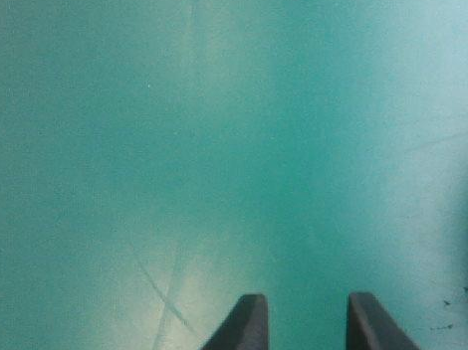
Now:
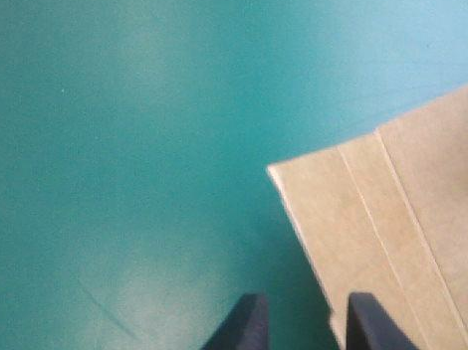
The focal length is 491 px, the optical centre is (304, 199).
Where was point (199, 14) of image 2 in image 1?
[281, 20]
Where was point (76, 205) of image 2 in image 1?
[147, 197]
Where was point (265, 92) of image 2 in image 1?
[339, 102]
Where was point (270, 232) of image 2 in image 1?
[332, 240]
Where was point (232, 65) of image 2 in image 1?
[309, 72]
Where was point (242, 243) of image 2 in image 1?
[304, 248]
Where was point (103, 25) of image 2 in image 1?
[187, 25]
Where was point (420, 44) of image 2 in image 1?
out of view
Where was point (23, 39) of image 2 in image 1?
[110, 33]
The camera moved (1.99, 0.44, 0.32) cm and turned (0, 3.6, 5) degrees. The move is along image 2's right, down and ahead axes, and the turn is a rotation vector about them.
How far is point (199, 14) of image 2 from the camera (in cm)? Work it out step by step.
In image 1: (281, 20)
Lens distortion: small
With the camera's turn undone = (281, 20) rotated by (0, -3.6, -5) degrees = (234, 23)
Parallax in x = 234 - 199 = 35 px
Pixels from centre = 234 - 304 = -70 px
Depth = (focal length × move right - pixels from centre × move ahead) / parallax = (491 × 1.99 - (-70) × 0.32) / 35 = (977.09 - (-22.4)) / 35 = 999.49 / 35 = 28.6 cm
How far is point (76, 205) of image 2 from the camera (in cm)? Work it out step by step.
In image 1: (147, 197)
Lens distortion: small
With the camera's turn undone = (147, 197) rotated by (0, -3.6, -5) degrees = (113, 212)
Parallax in x = 113 - 76 = 37 px
Pixels from centre = 113 - 304 = -191 px
Depth = (focal length × move right - pixels from centre × move ahead) / parallax = (491 × 1.99 - (-191) × 0.32) / 37 = (977.09 - (-61.12)) / 37 = 1038.21 / 37 = 28.1 cm
